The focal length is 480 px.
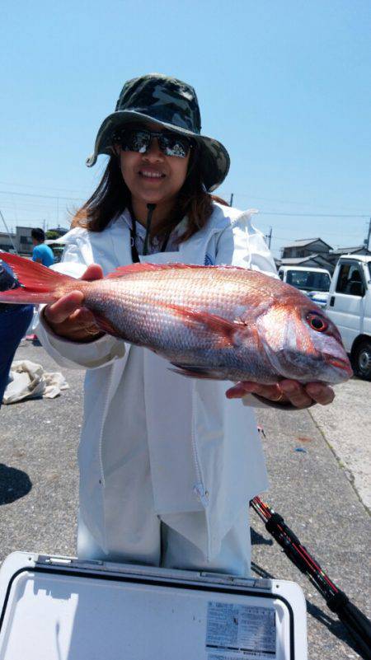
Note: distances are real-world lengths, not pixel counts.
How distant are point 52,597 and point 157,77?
1.90 m

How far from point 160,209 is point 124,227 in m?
0.16

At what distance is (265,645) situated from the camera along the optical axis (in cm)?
159

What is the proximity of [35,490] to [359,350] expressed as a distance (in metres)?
7.22

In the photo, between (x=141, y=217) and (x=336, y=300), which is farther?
(x=336, y=300)

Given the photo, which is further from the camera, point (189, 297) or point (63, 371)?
point (63, 371)

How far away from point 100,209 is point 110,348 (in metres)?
0.66

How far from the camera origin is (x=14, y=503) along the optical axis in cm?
388

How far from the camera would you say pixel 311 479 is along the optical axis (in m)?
4.50

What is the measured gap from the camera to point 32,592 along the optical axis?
1698 millimetres

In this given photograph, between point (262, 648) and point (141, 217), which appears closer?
point (262, 648)

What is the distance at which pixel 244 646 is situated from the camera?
1.59 meters

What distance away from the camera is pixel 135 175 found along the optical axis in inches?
70.8

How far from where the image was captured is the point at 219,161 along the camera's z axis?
1.90 meters

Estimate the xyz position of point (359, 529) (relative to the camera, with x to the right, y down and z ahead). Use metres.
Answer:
(1.35, 1.55, 3.73)

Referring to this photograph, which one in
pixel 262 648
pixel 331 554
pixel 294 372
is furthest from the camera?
pixel 331 554

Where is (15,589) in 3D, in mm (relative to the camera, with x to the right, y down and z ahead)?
(-598, 913, 1690)

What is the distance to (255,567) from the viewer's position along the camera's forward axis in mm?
3164

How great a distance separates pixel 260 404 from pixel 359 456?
4.21 meters

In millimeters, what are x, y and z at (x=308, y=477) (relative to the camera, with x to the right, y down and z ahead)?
(1165, 1395, 4547)

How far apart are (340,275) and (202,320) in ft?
31.4

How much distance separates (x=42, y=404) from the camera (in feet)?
20.3

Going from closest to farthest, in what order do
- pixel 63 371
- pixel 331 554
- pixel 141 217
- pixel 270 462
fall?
pixel 141 217, pixel 331 554, pixel 270 462, pixel 63 371
